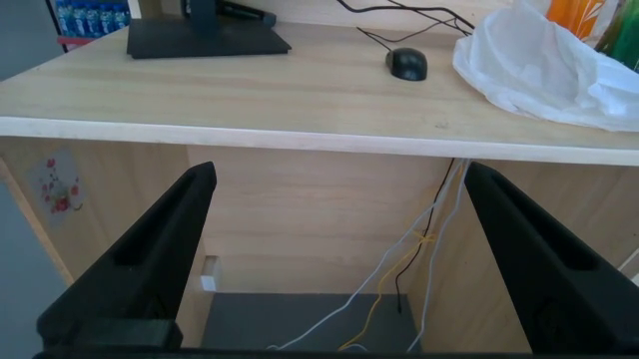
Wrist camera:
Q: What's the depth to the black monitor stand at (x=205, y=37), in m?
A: Approx. 0.494 meters
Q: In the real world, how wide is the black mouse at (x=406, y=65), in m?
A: Approx. 0.057 meters
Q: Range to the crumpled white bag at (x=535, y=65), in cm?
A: Approx. 36.0 centimeters
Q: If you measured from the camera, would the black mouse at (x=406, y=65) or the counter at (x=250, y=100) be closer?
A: The counter
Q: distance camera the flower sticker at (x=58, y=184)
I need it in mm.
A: Approx. 439 millimeters
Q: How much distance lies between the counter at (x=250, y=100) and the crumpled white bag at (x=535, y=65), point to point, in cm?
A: Approx. 32.0 centimeters
